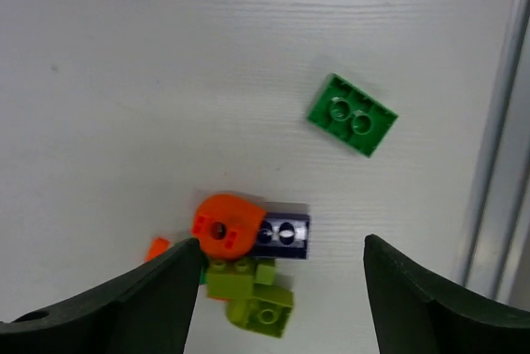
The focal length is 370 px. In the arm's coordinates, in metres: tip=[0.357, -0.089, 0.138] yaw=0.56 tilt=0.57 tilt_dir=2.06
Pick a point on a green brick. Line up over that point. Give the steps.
Green brick: at (230, 280)
Where the gripper would land: (280, 175)
Error right in the picture ~ -0.036 m
Error up in the picture ~ -0.066 m
Picture right, in the arm's axes = (cos(yaw), sin(yaw)) = (cos(0.56), sin(0.56)) = (0.847, 0.531)
Picture up, in the arm's axes = (-sin(yaw), cos(yaw)) = (-0.531, 0.847)
Move = error right * picture right + error up * picture up = -0.036 * (0.847, 0.531) + (-0.066) * (-0.531, 0.847) = (0.005, -0.075) m
New position = tip + move = (0.357, -0.089) + (0.005, -0.075) = (0.362, -0.164) m
Length of the move = sqrt(0.005**2 + (-0.075)**2) = 0.075 m
Lined up to begin with (within 0.02 m)? 0.075 >= 0.02, so no
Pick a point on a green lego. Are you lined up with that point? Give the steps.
Green lego: at (343, 110)
Where the gripper would land: (280, 175)
Error right in the picture ~ 0.040 m
Error up in the picture ~ 0.045 m
Picture right, in the arm's axes = (cos(yaw), sin(yaw)) = (cos(0.56), sin(0.56)) = (0.847, 0.531)
Picture up, in the arm's axes = (-sin(yaw), cos(yaw)) = (-0.531, 0.847)
Move = error right * picture right + error up * picture up = 0.040 * (0.847, 0.531) + 0.045 * (-0.531, 0.847) = (0.010, 0.059) m
New position = tip + move = (0.357, -0.089) + (0.010, 0.059) = (0.367, -0.030) m
Length of the move = sqrt(0.010**2 + 0.059**2) = 0.060 m
Lined up (within 0.02 m)? 0.060 >= 0.02, so no
